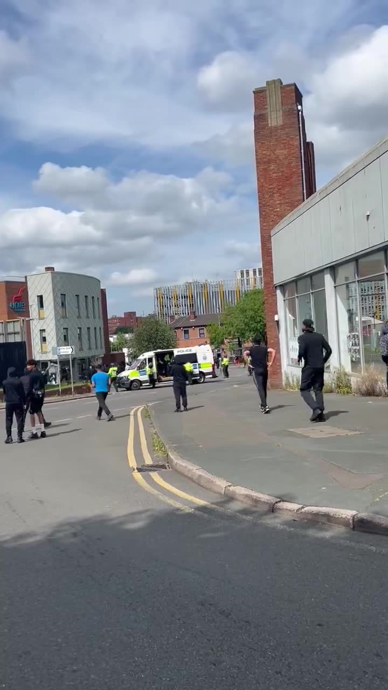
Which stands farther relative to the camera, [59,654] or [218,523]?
[218,523]

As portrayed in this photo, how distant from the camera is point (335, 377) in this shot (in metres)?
17.5

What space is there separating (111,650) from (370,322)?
43.9 feet

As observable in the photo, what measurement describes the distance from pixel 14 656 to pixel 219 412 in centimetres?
1249

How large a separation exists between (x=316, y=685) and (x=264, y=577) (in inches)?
59.7

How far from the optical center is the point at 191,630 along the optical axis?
381 cm

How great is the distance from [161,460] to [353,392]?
767 cm

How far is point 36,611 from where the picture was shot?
13.9ft

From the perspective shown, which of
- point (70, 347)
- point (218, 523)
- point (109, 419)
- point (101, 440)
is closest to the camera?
point (218, 523)

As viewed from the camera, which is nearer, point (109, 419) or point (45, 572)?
point (45, 572)

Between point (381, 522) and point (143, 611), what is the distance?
2.38 meters

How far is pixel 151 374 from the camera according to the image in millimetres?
40219

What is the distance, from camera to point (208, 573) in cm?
480

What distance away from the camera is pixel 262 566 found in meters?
4.88

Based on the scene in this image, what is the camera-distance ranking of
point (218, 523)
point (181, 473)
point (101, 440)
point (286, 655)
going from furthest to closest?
point (101, 440)
point (181, 473)
point (218, 523)
point (286, 655)

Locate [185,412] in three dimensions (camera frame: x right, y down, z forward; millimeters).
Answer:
(-239, 1817, 16859)

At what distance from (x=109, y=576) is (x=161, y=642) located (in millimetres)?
1272

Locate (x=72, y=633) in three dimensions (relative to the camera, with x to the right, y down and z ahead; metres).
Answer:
(-0.75, 1.78, 3.87)

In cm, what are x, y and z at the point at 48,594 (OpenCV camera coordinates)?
(-106, 181, 456)

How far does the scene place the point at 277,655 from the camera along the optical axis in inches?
136

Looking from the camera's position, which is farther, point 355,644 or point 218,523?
point 218,523

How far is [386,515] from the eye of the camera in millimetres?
5621

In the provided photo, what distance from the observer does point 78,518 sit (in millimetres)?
6793
